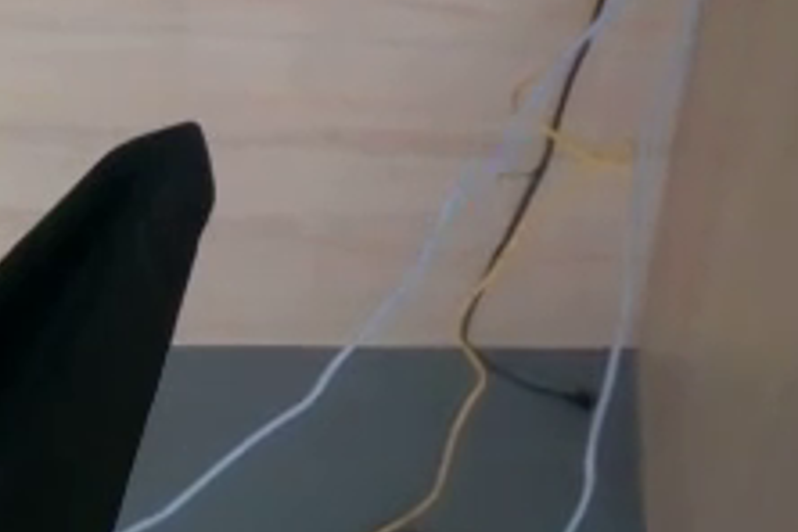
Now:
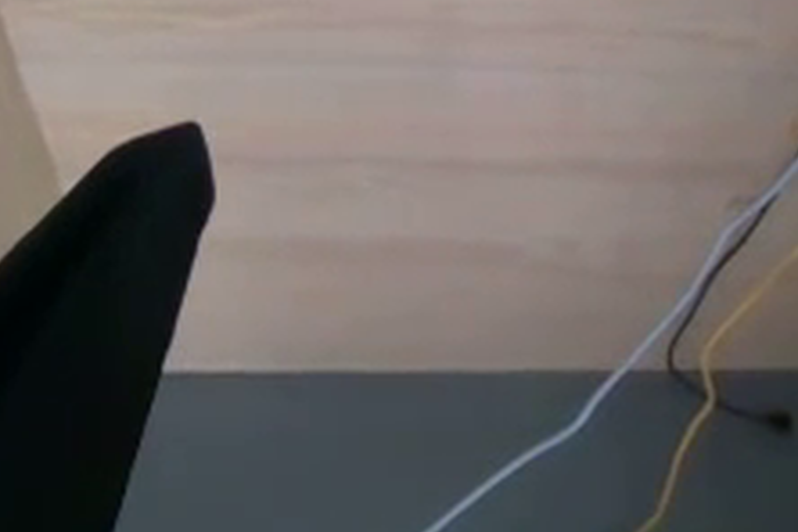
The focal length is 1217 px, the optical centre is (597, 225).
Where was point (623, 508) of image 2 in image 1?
[406, 483]
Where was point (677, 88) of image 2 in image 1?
[417, 57]
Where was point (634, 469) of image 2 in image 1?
[423, 444]
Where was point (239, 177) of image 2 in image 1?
out of view
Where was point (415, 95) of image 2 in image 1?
[152, 62]
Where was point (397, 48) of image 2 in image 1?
[123, 14]
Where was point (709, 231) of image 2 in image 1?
[483, 205]
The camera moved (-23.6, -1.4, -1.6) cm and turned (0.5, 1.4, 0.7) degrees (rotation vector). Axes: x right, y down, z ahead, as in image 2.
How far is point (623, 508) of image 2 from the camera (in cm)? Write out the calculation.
Match in image 1: (406, 483)
Lens distortion: small
With the camera's turn undone = (406, 483) rotated by (-0.5, -1.4, -0.7) degrees = (378, 498)
Shift in x = 378 - 623 = -245 px
Pixels from centre = 378 - 597 = -219 px
Depth = (focal length × move right - pixels from centre × move ahead) / shift = (1217 × (-23.6) - (-219) × (-1.6)) / (-245) = (-28721.2 - 350.4) / (-245) = -29071.6 / (-245) = 118.7 cm
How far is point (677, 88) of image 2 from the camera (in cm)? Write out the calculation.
Match in image 1: (417, 57)
Lens distortion: small
With the camera's turn undone = (417, 57) rotated by (-0.5, -1.4, -0.7) degrees = (385, 70)
Shift in x = 385 - 677 = -292 px
Pixels from centre = 385 - 597 = -212 px
Depth = (focal length × move right - pixels from centre × move ahead) / shift = (1217 × (-23.6) - (-212) × (-1.6)) / (-292) = (-28721.2 - 339.2) / (-292) = -29060.4 / (-292) = 99.5 cm
